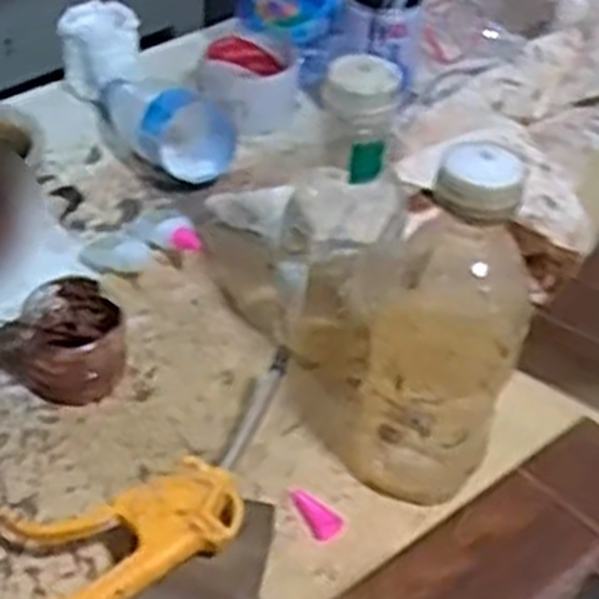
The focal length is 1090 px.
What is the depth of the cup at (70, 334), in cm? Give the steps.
Edges: (71, 276), (71, 406)
Actual span ≈ 8.1 cm
Span in pixels = 406 - 276 = 130 px
Distance from the camera = focal length × actual span / span in pixels = 1090 × 8.1 / 130 = 67.9 cm
